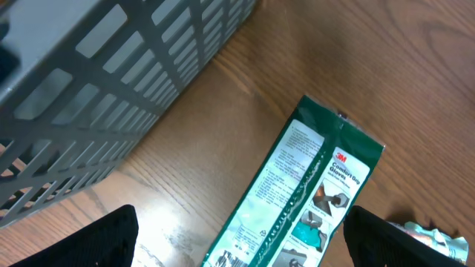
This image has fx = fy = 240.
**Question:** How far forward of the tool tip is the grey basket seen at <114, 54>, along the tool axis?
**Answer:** The grey basket seen at <114, 54>: 2.1 inches.

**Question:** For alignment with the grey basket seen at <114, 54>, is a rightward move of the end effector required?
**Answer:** No.

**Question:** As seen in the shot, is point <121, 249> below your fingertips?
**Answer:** Yes.

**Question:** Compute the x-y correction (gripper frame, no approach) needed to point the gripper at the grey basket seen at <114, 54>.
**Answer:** You'd move 2.4 inches to the left and 2.2 inches up.

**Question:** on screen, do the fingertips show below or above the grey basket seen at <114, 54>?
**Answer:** The fingertips appear below the grey basket seen at <114, 54> in the shot.

